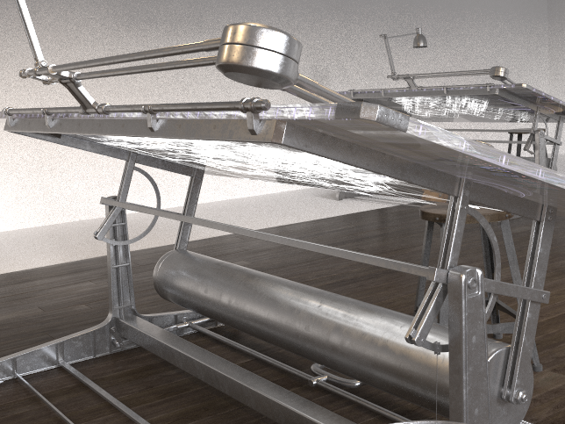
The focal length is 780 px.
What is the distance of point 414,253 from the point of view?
435 centimetres

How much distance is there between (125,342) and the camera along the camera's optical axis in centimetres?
294

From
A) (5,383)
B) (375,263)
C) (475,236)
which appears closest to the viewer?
(375,263)

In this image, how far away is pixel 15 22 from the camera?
582 cm

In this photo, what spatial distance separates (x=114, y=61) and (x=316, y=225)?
400 centimetres

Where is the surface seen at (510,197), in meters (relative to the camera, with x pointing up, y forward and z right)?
(0.03, 1.61, 0.48)

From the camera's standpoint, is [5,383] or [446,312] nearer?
[446,312]

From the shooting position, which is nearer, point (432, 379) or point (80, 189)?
point (432, 379)

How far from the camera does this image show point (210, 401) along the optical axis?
244cm

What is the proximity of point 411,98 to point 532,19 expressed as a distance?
13.0 feet

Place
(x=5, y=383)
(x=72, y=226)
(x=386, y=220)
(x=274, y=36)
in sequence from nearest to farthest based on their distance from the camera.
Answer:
(x=274, y=36) → (x=5, y=383) → (x=386, y=220) → (x=72, y=226)

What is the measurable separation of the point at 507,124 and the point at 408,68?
1.72 meters

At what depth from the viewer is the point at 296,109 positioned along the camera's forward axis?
4.05 ft

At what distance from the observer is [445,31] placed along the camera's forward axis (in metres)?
8.34

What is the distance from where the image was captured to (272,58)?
41.8 inches

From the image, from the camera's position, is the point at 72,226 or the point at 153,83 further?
the point at 153,83

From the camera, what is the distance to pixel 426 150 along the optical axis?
1262 mm

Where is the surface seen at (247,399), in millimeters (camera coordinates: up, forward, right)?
(-512, 2185, -93)

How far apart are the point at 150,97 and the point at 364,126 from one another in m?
5.53

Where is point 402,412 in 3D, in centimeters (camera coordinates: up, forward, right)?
(-57, 227, 35)

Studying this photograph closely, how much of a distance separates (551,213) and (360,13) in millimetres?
6298

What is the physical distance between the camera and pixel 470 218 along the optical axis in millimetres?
2438

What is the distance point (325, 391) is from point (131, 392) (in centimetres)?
62
